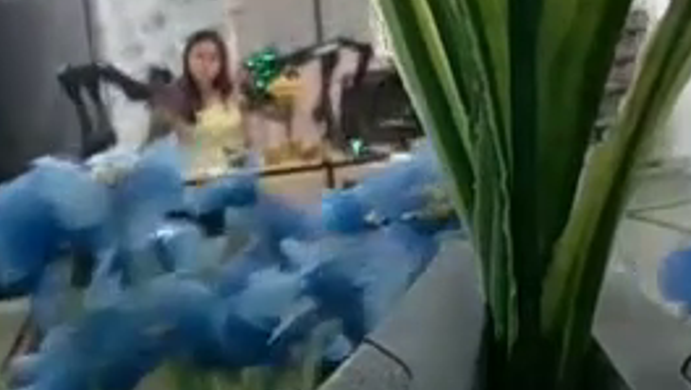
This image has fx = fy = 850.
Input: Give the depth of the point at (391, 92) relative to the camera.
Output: About 347.9 cm
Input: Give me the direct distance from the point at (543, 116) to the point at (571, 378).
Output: About 2.5 cm
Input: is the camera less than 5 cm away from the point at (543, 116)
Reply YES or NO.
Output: NO
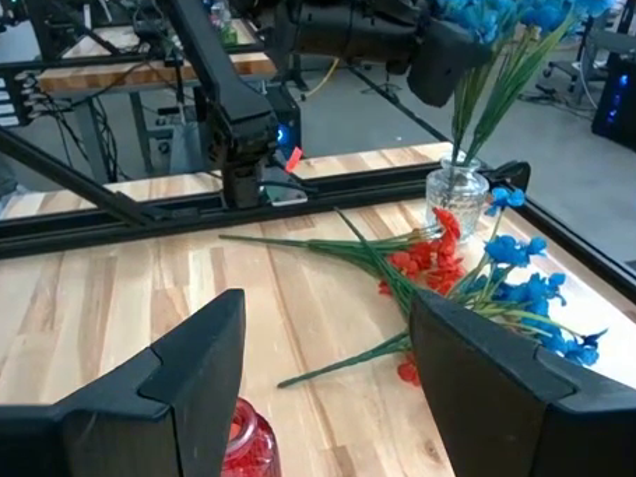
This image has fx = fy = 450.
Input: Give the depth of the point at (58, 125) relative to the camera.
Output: About 168.0 cm
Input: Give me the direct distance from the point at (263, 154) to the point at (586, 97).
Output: About 377.1 cm
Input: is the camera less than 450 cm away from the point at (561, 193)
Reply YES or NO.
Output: YES
